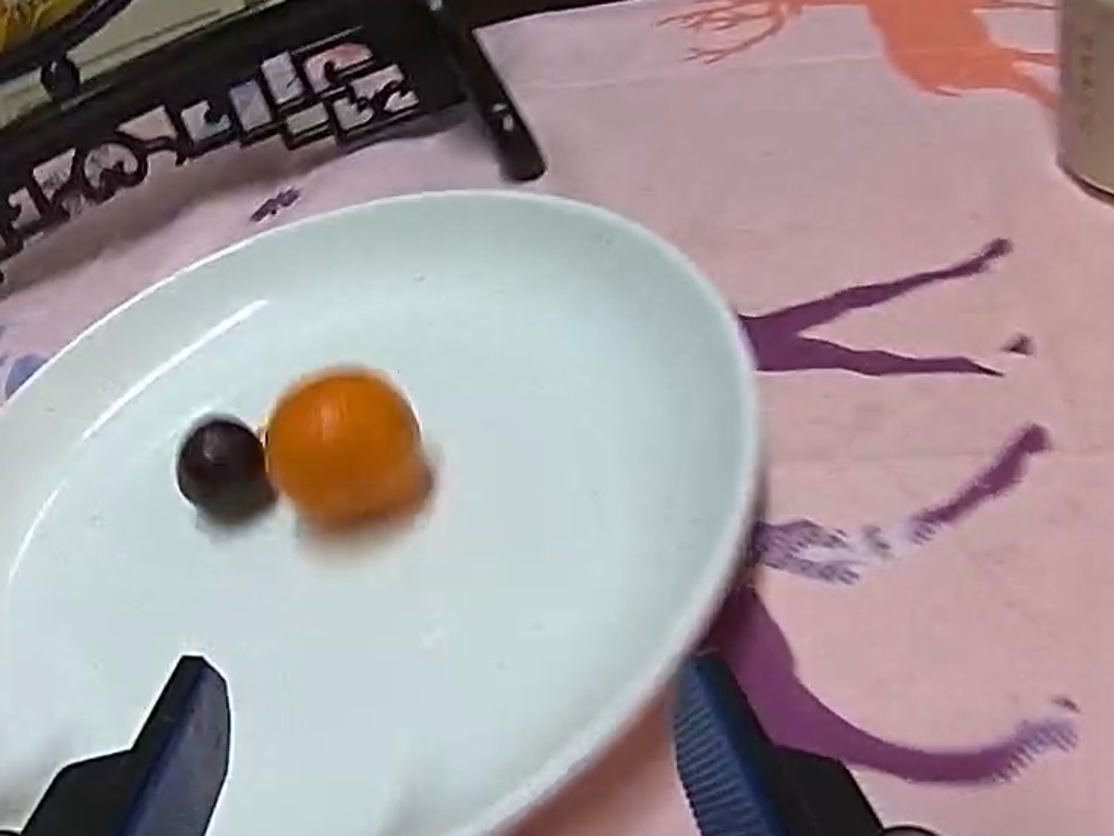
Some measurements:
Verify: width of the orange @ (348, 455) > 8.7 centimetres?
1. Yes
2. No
2
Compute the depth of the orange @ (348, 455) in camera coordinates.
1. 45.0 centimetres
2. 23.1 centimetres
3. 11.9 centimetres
2
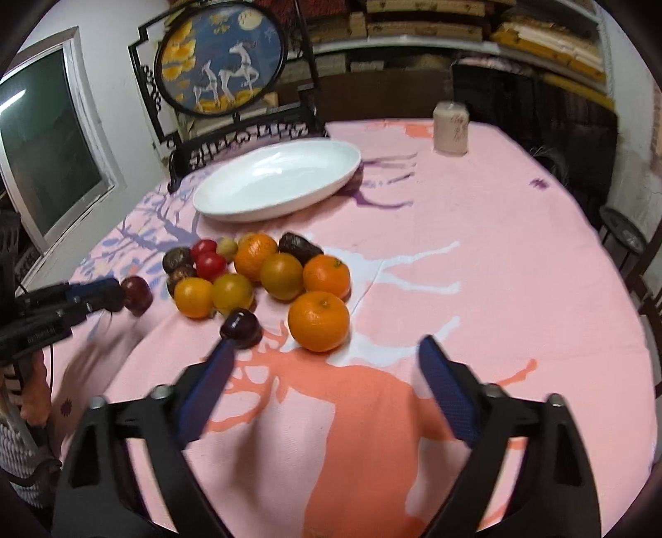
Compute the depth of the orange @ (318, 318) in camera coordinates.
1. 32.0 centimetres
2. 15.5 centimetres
2
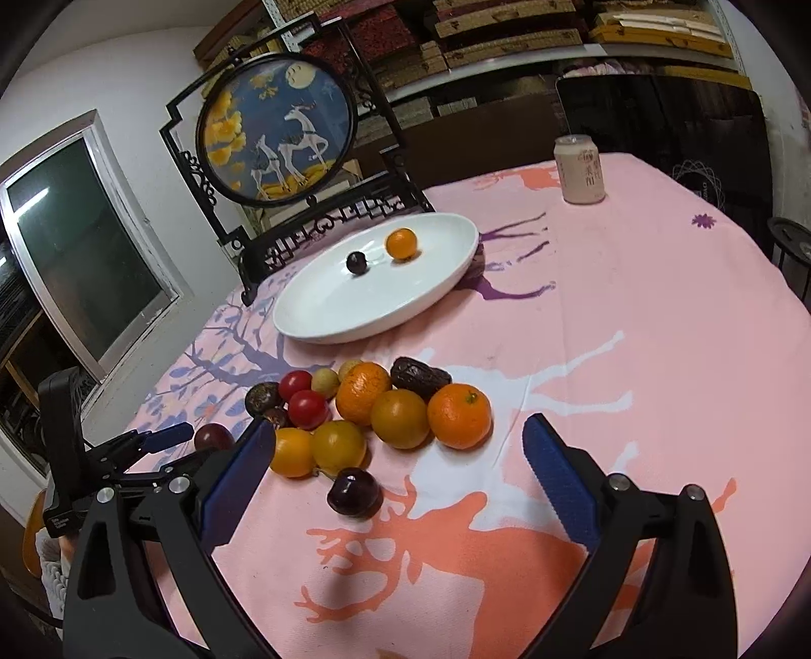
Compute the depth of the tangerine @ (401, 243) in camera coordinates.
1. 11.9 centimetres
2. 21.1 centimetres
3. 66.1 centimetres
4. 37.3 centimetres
4
